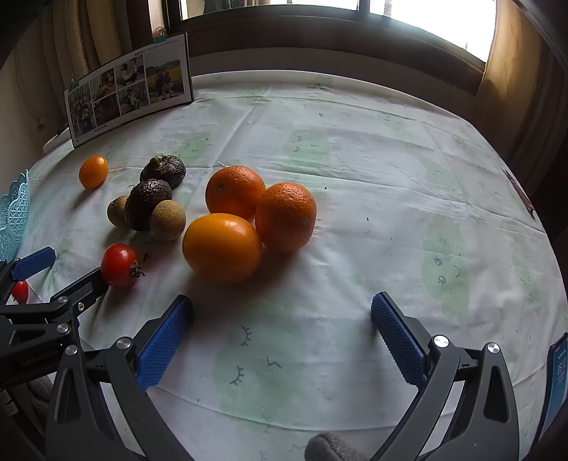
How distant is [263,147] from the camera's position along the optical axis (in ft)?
0.665

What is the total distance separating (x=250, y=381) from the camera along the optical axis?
89mm

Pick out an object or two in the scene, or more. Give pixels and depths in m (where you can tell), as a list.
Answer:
- phone (557, 372)
- tomato (120, 265): 0.103 m
- pen (518, 190)

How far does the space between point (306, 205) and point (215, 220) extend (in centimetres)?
4.6

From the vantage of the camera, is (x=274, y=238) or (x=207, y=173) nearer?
(x=274, y=238)

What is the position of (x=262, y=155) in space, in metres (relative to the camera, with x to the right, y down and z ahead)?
(-0.018, -0.073, 0.194)

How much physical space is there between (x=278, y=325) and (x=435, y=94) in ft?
2.644

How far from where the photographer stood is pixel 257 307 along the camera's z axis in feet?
0.369

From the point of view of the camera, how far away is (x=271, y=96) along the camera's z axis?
295mm

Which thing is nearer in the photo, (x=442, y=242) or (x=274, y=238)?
(x=274, y=238)

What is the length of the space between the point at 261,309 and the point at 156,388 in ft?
0.258

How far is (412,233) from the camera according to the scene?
14.0cm

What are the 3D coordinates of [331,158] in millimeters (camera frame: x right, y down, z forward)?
(45, -70, 192)

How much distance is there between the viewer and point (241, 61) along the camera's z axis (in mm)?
526

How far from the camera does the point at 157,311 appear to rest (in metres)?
0.110

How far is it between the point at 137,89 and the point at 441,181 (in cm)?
48.1

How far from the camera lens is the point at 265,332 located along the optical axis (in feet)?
0.343

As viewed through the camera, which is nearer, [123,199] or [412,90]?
[123,199]
